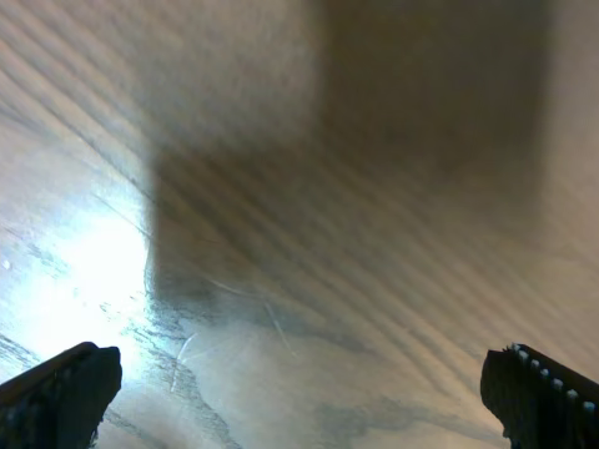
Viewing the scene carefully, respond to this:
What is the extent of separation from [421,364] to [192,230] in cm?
10.9

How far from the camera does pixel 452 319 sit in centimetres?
16.8

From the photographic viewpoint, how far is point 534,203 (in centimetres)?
16.4

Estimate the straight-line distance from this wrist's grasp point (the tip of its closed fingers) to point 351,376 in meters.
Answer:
0.079

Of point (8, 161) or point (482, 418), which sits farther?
point (482, 418)

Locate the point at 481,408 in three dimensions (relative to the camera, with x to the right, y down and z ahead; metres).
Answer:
(0.081, 0.082, 0.178)

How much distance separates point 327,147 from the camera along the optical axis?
147 millimetres

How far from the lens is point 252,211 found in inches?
5.81

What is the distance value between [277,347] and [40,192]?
0.101 metres

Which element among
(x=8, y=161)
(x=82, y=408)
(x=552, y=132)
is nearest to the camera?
(x=82, y=408)

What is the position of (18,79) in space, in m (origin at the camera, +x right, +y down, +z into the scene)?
(-0.090, -0.046, 0.129)

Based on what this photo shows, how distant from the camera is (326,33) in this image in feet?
0.459

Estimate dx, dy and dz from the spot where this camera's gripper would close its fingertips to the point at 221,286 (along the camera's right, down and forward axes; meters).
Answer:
(-0.029, -0.011, 0.056)

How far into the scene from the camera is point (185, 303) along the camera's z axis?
15.0 centimetres

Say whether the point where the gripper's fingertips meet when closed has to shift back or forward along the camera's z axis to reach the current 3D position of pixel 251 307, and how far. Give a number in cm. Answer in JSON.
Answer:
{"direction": "forward", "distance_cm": 5.9}

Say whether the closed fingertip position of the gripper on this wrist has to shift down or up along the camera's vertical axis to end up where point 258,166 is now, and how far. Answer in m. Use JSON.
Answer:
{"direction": "up", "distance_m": 0.055}

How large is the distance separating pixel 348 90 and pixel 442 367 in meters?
0.120

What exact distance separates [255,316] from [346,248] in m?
0.043

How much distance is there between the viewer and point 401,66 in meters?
0.146

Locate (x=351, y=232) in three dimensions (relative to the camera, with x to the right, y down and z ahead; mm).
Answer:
(20, 3, 154)

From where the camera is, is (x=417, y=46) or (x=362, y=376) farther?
(x=362, y=376)

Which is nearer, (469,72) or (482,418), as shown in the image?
(469,72)

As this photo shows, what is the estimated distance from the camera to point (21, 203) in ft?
0.445

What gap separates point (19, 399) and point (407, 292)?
0.429 feet

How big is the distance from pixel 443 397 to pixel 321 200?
10.3 cm

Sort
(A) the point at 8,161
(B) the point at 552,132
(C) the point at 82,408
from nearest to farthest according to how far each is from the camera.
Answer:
(C) the point at 82,408, (A) the point at 8,161, (B) the point at 552,132

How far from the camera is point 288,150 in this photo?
0.477ft
